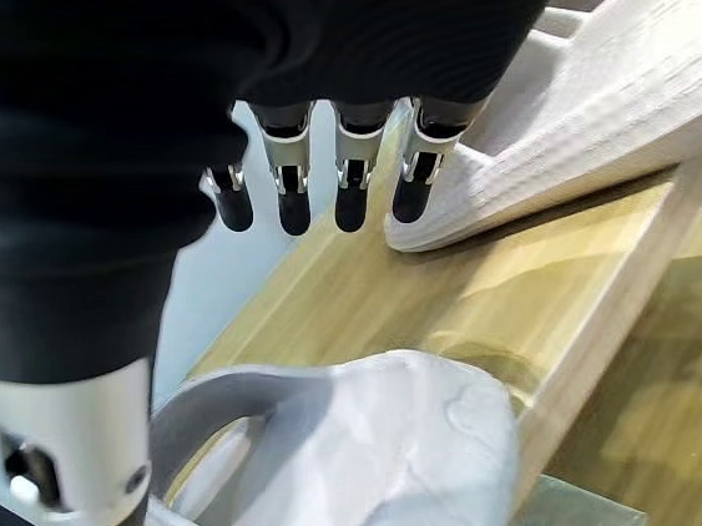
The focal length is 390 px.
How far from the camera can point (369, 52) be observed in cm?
6.8

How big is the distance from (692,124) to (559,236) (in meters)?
0.048

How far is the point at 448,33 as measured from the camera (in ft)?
0.221

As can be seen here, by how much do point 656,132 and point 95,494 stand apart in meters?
0.168

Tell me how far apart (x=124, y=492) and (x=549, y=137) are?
0.540 ft

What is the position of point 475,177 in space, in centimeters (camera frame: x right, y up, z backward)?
(5.6, 3.8, -18.4)

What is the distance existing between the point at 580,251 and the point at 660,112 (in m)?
0.045

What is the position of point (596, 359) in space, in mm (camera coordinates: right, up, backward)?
(71, -28, -118)

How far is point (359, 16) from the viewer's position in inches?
2.39

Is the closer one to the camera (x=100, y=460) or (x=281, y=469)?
(x=100, y=460)

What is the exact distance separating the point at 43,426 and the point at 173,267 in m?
0.031

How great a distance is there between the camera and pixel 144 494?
7.3 cm

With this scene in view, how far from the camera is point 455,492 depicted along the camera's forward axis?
83 millimetres

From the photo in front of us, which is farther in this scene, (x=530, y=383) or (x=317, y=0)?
(x=530, y=383)

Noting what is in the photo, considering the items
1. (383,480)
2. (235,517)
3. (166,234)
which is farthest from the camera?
(235,517)

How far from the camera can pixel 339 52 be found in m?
0.066

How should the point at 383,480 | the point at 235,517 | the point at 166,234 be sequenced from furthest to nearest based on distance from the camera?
1. the point at 235,517
2. the point at 383,480
3. the point at 166,234

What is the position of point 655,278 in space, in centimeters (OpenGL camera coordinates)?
(9.3, -0.5, -12.7)

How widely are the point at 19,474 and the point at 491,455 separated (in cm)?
8.9

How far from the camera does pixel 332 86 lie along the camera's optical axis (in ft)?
0.244

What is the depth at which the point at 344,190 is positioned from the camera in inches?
6.49

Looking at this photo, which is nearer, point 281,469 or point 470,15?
point 470,15

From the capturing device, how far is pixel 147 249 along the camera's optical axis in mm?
51
